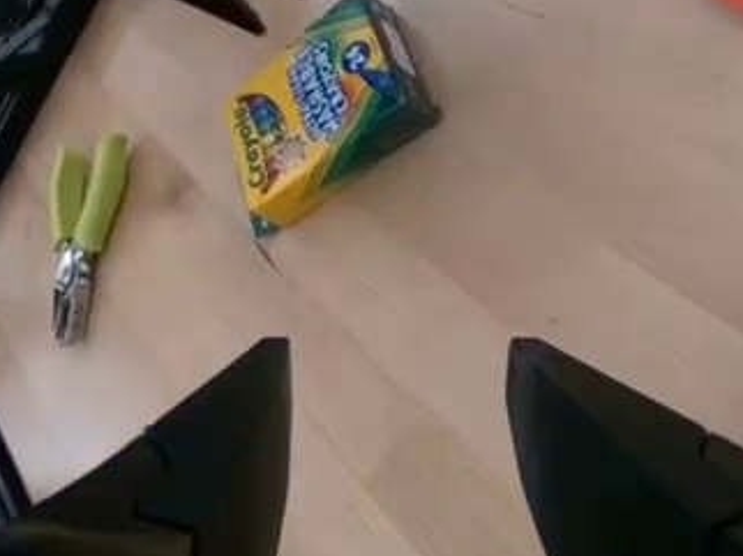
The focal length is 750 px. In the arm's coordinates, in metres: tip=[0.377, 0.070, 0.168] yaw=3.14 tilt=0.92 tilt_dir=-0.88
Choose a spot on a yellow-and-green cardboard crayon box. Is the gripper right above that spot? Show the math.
Yellow-and-green cardboard crayon box: at (333, 107)
Going straight down, the gripper lands at: (732, 427)
Error right in the picture ≈ -0.142 m
Error up in the picture ≈ 0.150 m
Picture right, in the arm's axes = (cos(yaw), sin(yaw)) = (cos(3.14), sin(3.14)) = (-1.000, 0.002)
Picture up, in the arm's axes = (-sin(yaw), cos(yaw)) = (-0.002, -1.000)
Move = error right × picture right + error up × picture up = -0.142 × (-1.000, 0.002) + 0.150 × (-0.002, -1.000) = (0.142, -0.150) m
Target = tip + move = (0.377, 0.070) + (0.142, -0.150) = (0.519, -0.080) m
Distance to move = √(0.142² + (-0.150)²) = 0.207 m
Lined up (within 0.02 m)? 0.207 ≥ 0.02, so no
